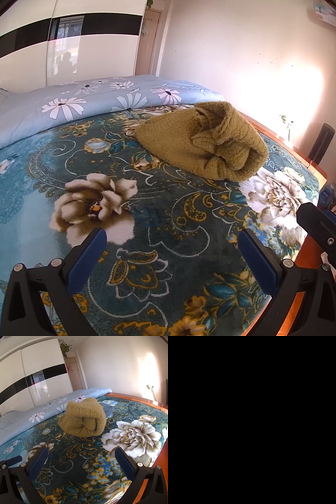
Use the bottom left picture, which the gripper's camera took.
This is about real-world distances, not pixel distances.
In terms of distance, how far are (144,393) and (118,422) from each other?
5.348 feet

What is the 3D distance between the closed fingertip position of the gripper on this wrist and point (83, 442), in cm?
18.8

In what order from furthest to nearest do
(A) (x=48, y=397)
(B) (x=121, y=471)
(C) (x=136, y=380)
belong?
(A) (x=48, y=397)
(C) (x=136, y=380)
(B) (x=121, y=471)

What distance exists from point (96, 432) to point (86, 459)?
108mm

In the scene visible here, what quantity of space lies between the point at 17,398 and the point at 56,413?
5.288ft

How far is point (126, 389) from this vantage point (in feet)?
5.697

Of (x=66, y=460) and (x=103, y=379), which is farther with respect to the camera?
(x=103, y=379)

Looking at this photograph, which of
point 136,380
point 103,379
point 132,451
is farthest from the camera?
point 103,379

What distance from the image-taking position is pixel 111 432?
1.049 feet

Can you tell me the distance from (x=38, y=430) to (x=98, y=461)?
1.651ft

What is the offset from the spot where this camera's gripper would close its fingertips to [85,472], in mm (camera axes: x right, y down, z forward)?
(11, 108, 68)

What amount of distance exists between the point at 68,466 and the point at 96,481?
0.106 metres

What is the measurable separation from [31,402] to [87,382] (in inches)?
101.30

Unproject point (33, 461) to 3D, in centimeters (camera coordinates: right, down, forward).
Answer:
(-5.6, 4.5, 6.6)

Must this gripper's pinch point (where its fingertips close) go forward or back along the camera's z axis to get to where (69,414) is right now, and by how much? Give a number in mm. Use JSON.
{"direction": "forward", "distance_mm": 120}

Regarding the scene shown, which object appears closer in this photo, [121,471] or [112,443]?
[121,471]

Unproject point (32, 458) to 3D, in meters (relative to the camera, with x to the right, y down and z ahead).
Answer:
(-0.060, 0.045, 0.070)

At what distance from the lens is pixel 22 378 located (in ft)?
4.228

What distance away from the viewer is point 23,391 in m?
1.431

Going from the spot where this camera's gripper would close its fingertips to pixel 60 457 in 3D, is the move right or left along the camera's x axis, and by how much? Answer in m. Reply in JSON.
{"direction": "left", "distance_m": 0.084}

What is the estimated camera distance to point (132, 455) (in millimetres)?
200

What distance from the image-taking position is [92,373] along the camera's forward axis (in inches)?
106.69

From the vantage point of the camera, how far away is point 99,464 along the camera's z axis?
0.208 metres

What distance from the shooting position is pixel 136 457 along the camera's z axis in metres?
0.190

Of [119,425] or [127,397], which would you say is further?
[127,397]

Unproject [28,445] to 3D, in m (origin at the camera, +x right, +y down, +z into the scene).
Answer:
(-0.334, 0.152, 0.378)

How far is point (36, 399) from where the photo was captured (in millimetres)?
1657
